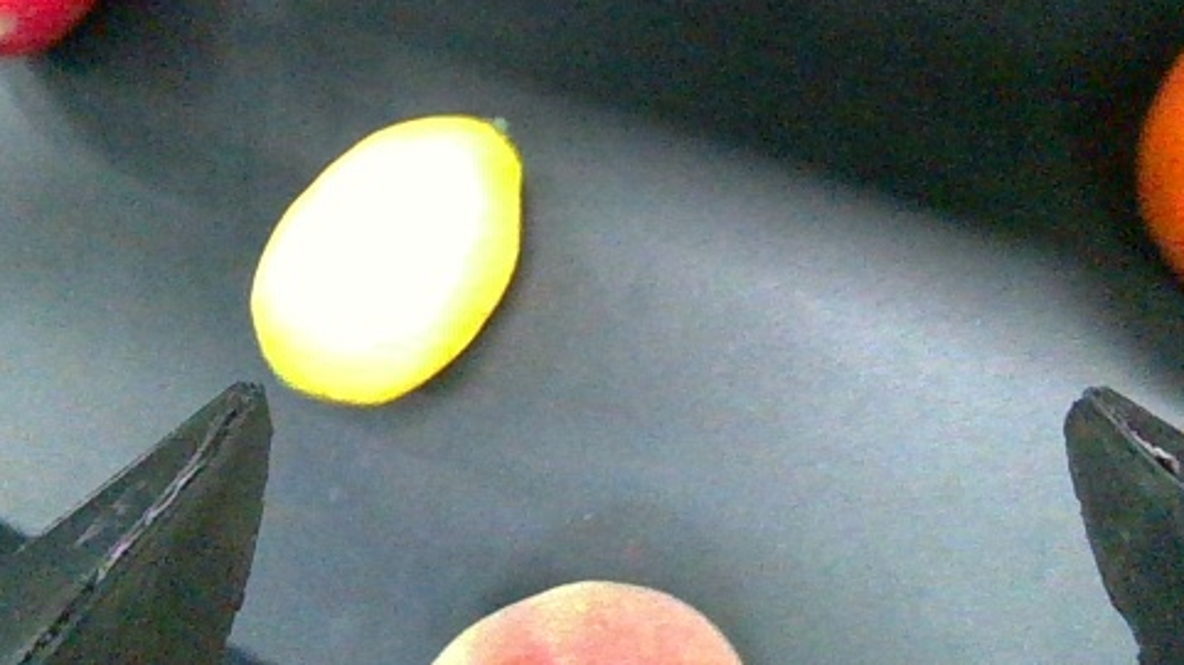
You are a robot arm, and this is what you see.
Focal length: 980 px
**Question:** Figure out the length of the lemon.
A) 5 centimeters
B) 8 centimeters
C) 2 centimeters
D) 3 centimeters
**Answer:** B)

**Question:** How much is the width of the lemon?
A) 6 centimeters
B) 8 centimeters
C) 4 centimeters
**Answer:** A)

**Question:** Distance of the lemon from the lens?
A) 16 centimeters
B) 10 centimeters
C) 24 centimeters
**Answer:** C)

